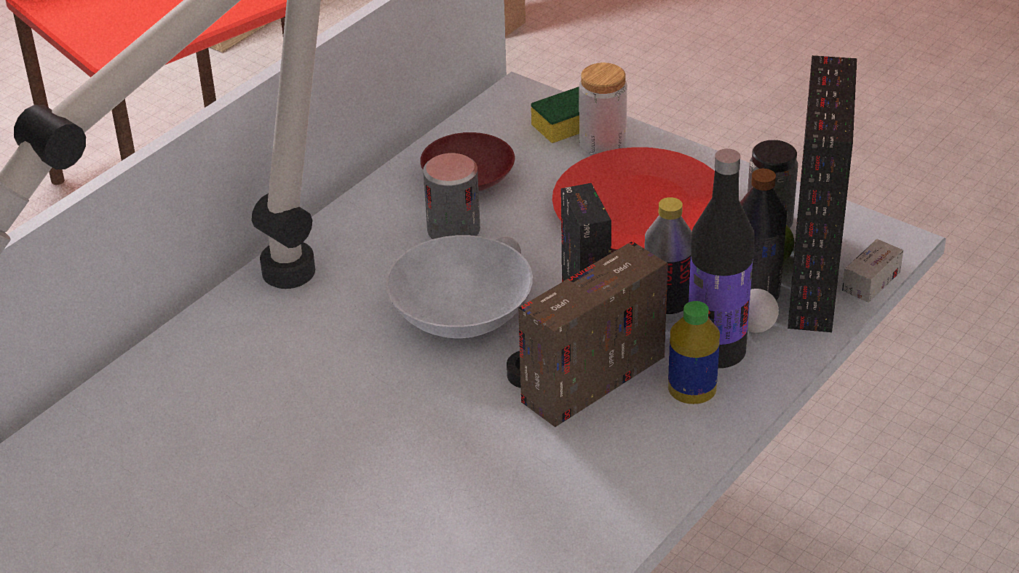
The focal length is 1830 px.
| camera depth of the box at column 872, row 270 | 240 centimetres |
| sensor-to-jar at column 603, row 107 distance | 263 centimetres |
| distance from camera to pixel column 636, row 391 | 228 centimetres |
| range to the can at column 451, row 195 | 247 centimetres |
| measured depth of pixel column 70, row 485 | 218 centimetres |
